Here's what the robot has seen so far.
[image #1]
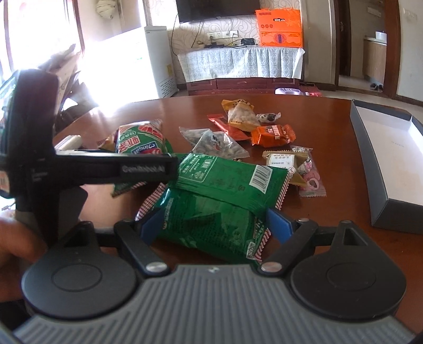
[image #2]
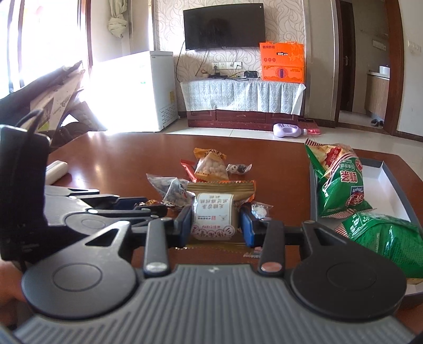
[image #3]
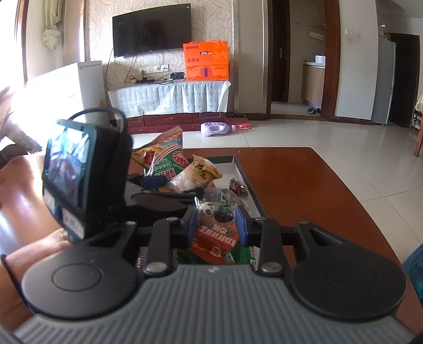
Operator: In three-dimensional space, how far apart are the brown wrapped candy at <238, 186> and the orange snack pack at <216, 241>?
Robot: 0.18m
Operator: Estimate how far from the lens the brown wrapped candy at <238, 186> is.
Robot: 0.34m
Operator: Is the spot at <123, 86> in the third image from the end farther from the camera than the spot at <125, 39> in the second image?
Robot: no
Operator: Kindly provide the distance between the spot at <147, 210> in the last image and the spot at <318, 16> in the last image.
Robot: 4.28m
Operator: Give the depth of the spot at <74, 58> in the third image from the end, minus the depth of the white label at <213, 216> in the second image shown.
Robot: 0.76m
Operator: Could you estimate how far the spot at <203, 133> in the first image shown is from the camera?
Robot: 0.31m
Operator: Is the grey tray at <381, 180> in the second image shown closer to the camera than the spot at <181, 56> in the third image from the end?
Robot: yes
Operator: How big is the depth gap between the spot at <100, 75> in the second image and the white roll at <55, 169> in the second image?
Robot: 1.47m
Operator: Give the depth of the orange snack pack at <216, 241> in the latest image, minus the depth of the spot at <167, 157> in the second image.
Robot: -0.29m
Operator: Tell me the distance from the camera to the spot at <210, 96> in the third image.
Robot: 1.79m
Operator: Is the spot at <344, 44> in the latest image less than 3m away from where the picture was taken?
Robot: yes
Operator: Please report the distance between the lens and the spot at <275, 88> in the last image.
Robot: 3.39m
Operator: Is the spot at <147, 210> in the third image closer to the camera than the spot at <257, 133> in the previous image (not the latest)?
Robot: yes
